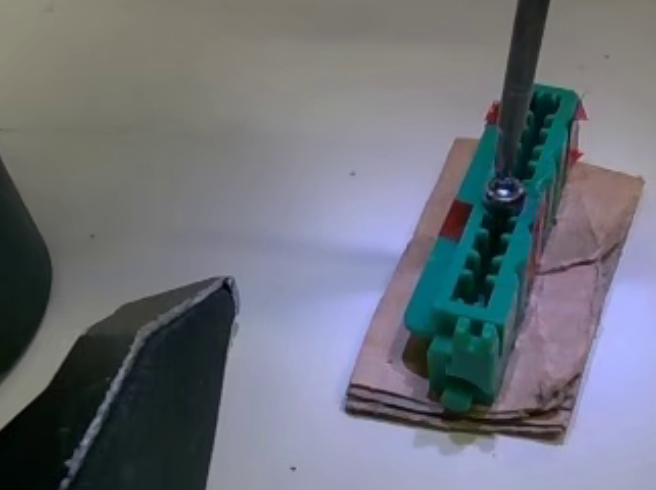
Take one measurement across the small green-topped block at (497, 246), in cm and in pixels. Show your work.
Physical size ≈ 1.3 cm
Endpoints: (442, 228), (537, 259)
Apparent size = sqrt((537 - 442)^2 + (259 - 228)^2) = 100 px
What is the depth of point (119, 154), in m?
0.127
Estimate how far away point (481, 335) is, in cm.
8.8
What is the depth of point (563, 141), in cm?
10.9
